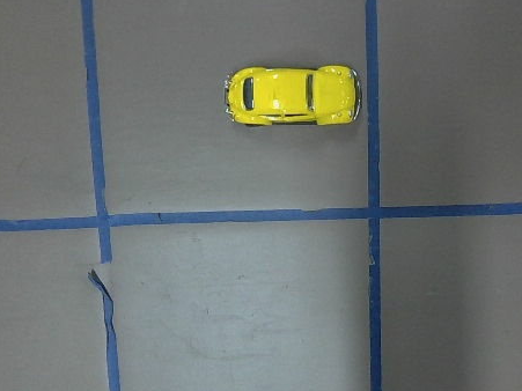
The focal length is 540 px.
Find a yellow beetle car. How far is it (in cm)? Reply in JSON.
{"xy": [261, 96], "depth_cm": 43.0}
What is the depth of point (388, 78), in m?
0.461
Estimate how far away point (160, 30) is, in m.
0.459
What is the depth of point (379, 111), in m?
0.465
